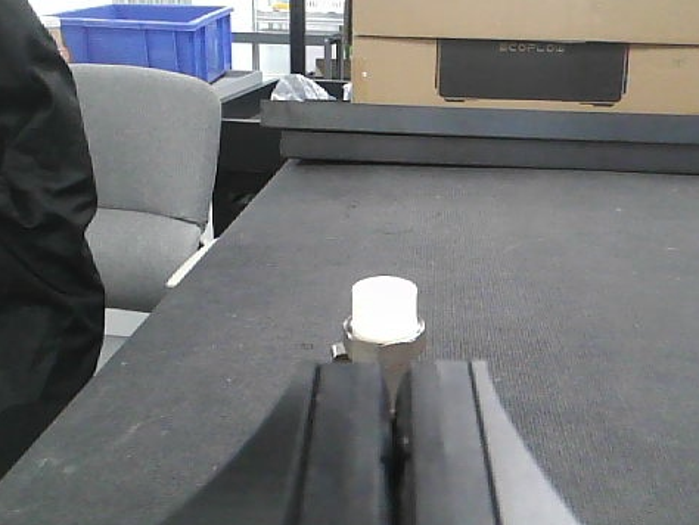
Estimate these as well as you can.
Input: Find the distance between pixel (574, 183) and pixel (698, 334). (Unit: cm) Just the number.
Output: 40.2
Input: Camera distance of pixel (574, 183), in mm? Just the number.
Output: 886
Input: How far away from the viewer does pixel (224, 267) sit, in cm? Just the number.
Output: 64.5
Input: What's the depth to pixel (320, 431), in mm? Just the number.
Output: 90
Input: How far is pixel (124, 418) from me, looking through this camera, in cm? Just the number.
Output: 42.8
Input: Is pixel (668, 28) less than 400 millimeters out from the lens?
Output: No.
